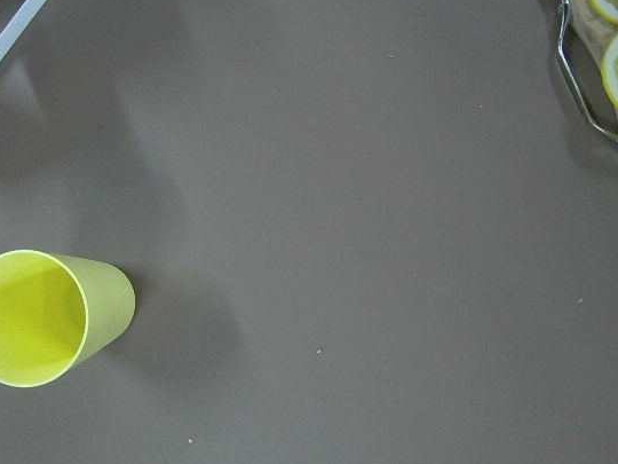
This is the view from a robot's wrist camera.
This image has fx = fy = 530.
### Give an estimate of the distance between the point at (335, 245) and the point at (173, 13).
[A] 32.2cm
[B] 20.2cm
[B]

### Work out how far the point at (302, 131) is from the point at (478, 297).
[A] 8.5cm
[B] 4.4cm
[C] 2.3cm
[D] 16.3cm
[D]

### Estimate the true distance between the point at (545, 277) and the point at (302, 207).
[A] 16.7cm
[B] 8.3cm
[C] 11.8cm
[A]

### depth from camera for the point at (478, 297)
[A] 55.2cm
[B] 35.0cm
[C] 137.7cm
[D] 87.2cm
[B]

